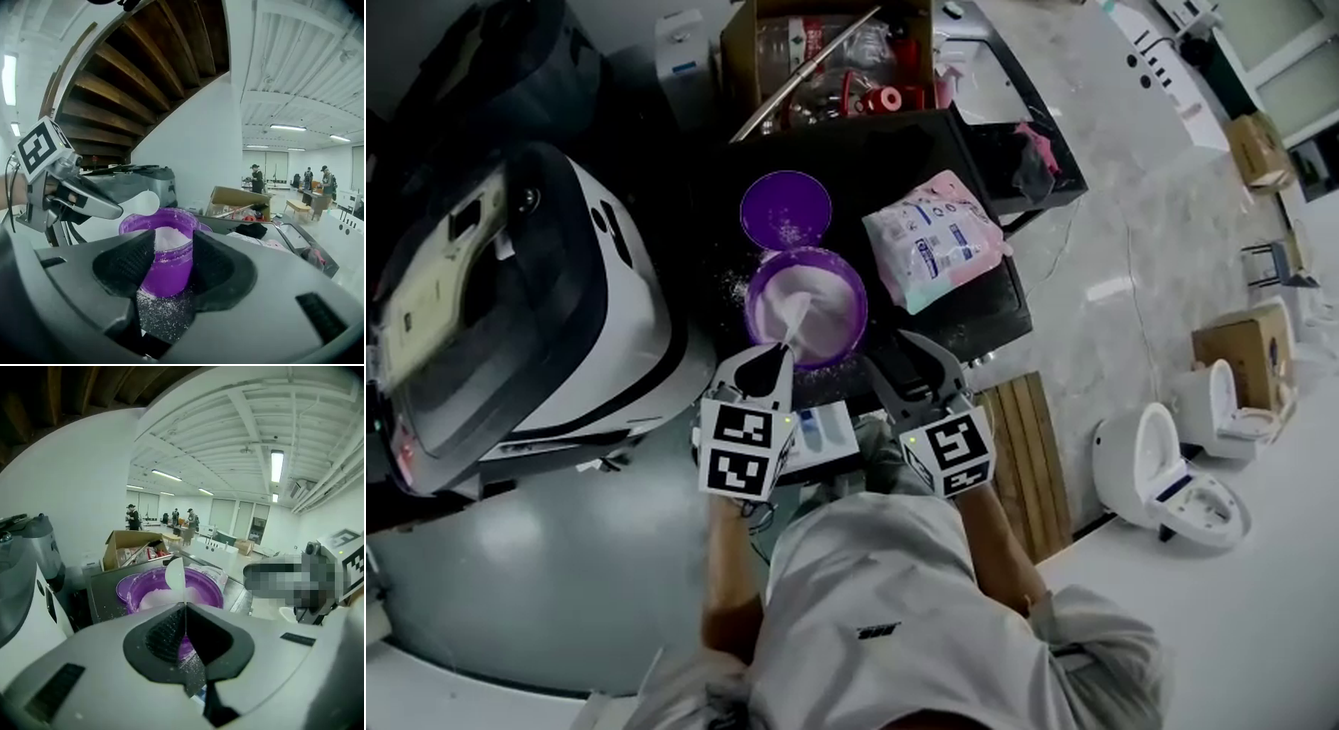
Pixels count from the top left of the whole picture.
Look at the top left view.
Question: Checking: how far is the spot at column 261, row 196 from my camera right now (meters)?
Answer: I'd estimate 0.899 meters.

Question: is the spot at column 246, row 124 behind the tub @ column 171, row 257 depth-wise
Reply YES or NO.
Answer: YES.

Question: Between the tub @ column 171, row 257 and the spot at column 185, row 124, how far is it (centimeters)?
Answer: Just about 161.1 centimeters.

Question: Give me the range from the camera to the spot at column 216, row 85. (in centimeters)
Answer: Roughly 120.6 centimeters.

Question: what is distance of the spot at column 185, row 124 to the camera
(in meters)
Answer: 1.444 meters.

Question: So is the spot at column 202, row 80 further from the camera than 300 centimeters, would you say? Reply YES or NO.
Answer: NO.

